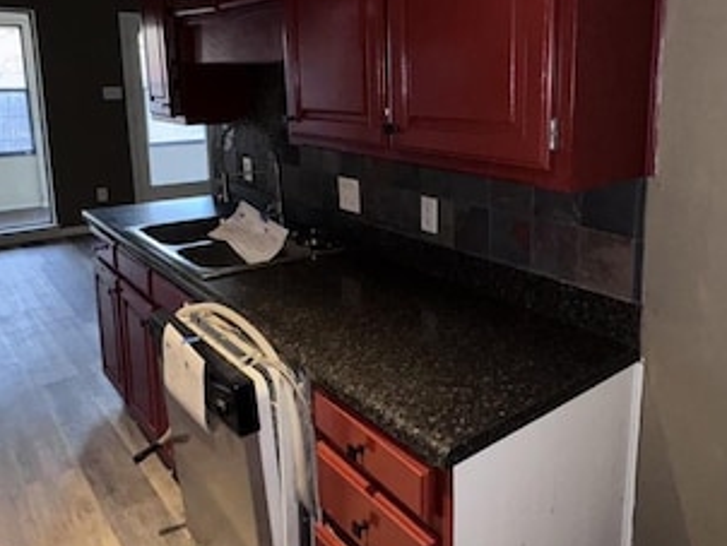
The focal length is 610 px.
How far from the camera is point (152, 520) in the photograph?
8.01 ft

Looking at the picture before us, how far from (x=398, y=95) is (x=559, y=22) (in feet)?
1.67

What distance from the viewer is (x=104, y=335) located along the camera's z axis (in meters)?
3.18

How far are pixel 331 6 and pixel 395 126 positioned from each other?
0.42m

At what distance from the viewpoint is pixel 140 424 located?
2947 mm

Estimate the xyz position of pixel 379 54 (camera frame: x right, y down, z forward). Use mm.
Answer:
(50, -578, 1542)

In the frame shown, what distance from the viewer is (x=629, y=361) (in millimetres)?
1434

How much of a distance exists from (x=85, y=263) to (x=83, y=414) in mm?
2766

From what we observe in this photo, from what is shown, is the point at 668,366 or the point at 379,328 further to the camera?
the point at 379,328

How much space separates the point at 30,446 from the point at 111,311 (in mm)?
633

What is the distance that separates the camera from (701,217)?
1255 mm

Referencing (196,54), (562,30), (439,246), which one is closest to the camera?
(562,30)

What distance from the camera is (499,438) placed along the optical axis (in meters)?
1.23

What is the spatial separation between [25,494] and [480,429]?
2.15 metres

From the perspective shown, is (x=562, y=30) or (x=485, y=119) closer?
(x=562, y=30)

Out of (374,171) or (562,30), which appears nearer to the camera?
(562,30)

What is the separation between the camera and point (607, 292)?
1477 millimetres

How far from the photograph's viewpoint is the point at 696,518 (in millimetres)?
1445

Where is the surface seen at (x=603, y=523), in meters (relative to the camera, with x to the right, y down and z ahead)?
(0.61, 0.61, 1.55)

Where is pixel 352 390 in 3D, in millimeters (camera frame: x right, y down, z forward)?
(-9, 241, 1368)

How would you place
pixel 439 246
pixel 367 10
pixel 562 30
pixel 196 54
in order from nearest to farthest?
pixel 562 30 < pixel 367 10 < pixel 439 246 < pixel 196 54

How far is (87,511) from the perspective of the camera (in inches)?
99.4

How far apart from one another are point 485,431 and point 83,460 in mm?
2175
